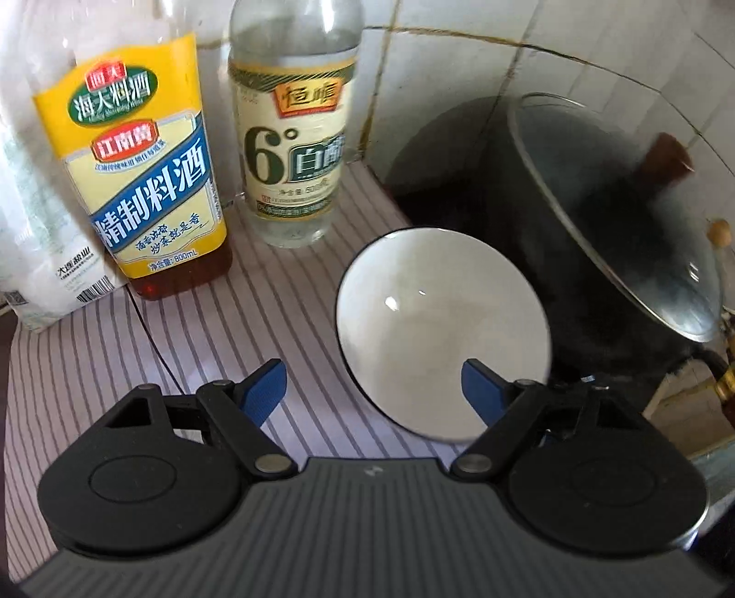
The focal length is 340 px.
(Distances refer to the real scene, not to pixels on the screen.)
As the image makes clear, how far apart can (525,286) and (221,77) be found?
0.701 feet

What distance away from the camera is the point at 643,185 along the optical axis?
188mm

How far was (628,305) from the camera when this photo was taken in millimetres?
151

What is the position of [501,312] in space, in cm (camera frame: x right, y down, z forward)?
(7.6, 1.6, 19.0)

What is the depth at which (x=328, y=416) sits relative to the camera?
0.189 m

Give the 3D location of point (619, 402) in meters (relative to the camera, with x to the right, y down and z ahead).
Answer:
(0.071, 0.034, 0.075)

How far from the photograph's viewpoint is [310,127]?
155 mm

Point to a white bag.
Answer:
(32, 258)

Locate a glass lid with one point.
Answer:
[611, 258]

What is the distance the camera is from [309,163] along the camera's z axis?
17.5cm

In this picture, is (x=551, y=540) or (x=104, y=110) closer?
(x=551, y=540)

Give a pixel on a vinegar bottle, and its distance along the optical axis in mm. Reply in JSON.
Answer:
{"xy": [294, 138], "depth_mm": 157}

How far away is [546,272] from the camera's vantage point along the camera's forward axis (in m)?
0.189

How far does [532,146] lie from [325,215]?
0.512 ft

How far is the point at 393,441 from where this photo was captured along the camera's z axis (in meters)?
0.188

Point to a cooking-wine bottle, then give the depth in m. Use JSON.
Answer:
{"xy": [138, 184], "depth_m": 0.126}

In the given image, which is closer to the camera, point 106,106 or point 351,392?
point 106,106

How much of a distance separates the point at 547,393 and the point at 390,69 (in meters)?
0.240

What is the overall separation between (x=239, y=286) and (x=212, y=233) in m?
0.047

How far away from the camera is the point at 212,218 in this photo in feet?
0.570

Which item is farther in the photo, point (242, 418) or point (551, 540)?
point (242, 418)
